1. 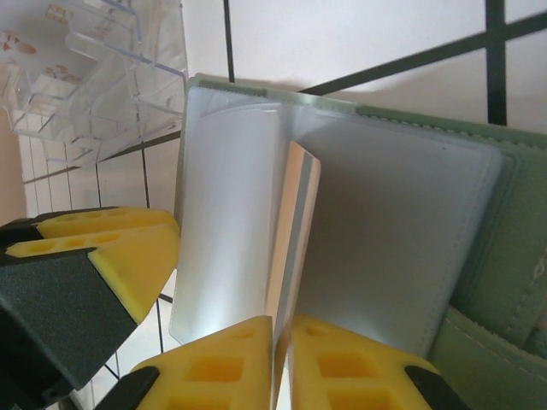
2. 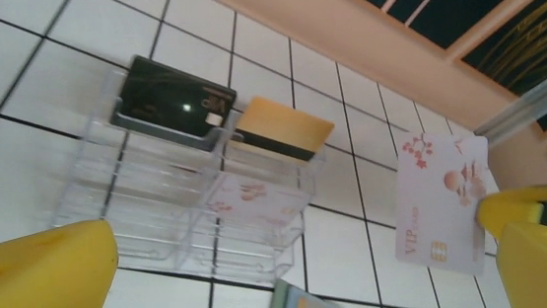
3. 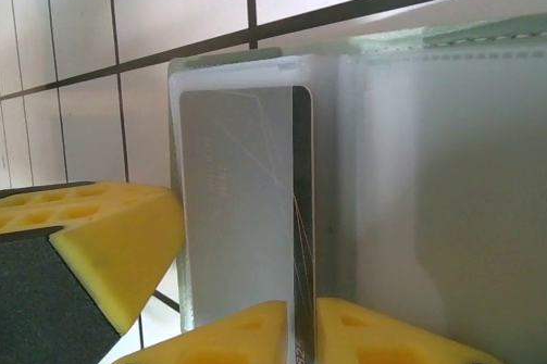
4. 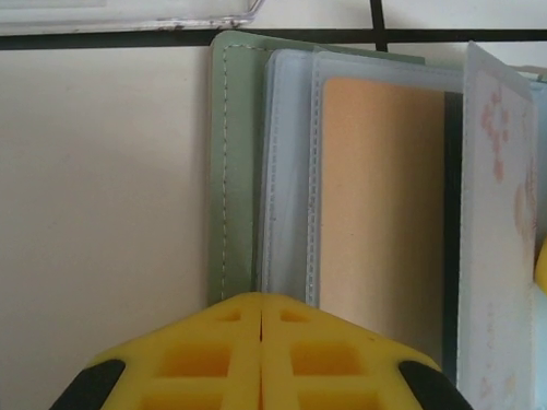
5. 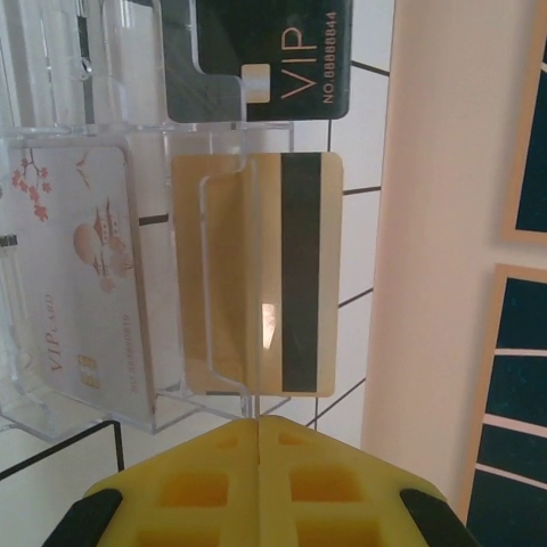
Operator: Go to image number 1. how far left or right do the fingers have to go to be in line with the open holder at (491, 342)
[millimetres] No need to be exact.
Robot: 50 millimeters right.
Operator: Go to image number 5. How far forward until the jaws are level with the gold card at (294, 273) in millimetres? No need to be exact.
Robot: 64 millimeters.
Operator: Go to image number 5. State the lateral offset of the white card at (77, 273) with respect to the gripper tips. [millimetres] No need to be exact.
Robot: 56 millimeters left.
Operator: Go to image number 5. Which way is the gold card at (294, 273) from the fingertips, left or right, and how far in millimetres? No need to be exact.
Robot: 13 millimeters right.
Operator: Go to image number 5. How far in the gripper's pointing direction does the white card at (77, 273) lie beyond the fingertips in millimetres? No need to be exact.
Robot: 59 millimeters.
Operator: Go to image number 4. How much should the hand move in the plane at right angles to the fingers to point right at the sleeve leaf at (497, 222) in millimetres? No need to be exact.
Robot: 53 millimeters right; 16 millimeters up.
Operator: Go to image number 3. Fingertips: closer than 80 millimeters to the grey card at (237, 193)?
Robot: Yep.
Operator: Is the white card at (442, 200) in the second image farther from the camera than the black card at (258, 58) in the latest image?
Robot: Yep.
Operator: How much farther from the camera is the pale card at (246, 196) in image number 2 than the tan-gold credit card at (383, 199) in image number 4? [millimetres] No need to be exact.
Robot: 229 millimeters.
